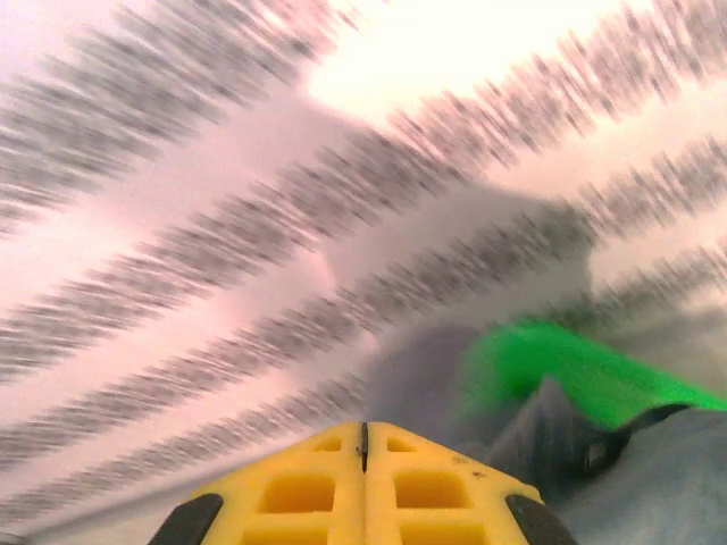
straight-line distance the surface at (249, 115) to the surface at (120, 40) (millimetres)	87
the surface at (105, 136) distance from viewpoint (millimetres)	313
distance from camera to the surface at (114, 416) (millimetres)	550
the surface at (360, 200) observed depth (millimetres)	368
